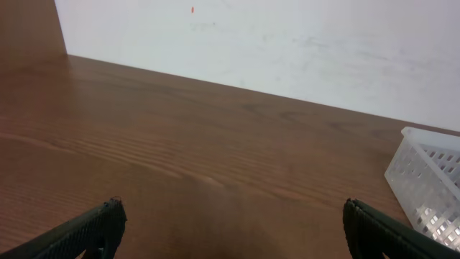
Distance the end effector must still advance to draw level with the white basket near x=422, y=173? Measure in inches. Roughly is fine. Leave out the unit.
7
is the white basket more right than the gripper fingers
yes
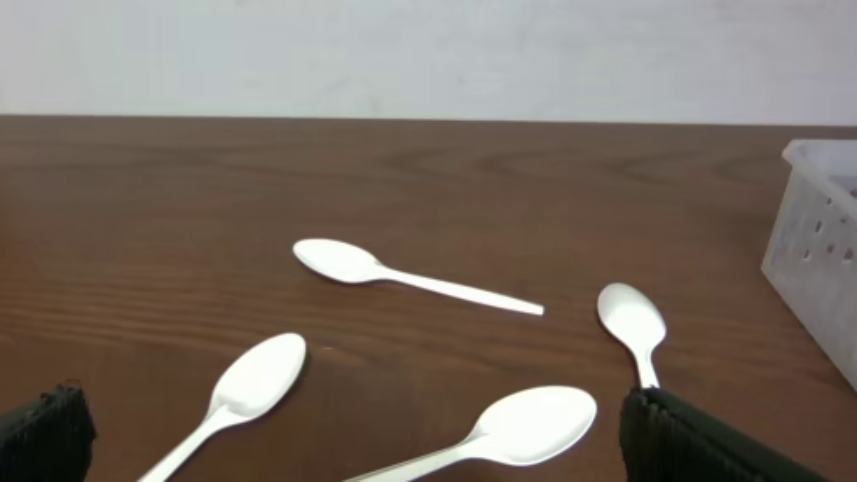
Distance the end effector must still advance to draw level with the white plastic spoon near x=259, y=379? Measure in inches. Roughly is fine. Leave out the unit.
6
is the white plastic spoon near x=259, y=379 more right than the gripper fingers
no
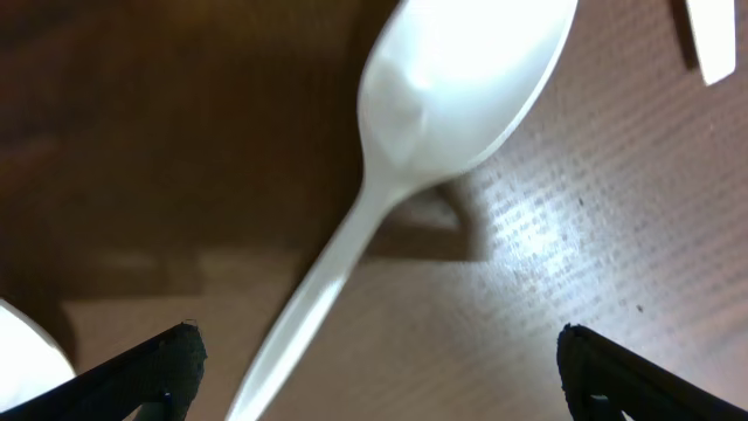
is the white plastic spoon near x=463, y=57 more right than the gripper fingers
yes
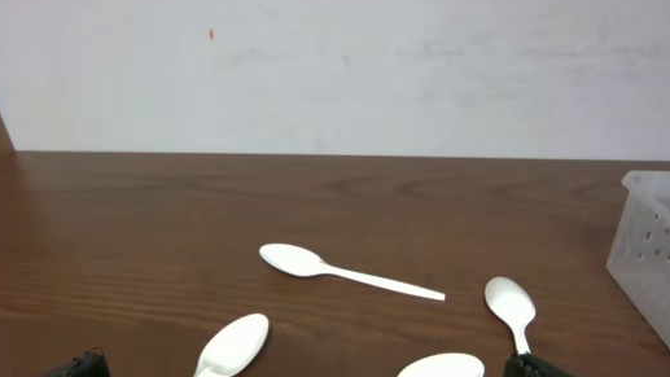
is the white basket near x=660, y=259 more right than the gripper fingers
yes
